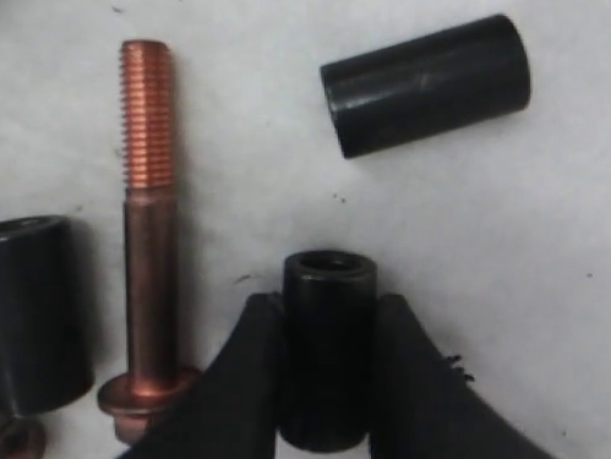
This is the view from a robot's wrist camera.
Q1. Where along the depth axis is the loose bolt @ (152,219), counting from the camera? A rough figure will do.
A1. About 11 centimetres.

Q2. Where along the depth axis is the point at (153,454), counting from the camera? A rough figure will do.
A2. About 7 centimetres.

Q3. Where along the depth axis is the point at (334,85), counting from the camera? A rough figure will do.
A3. About 10 centimetres.

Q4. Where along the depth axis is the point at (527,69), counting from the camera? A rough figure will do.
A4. About 10 centimetres.

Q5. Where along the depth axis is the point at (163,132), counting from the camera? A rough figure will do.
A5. About 11 centimetres.

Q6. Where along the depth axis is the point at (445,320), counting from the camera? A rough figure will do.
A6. About 13 centimetres.

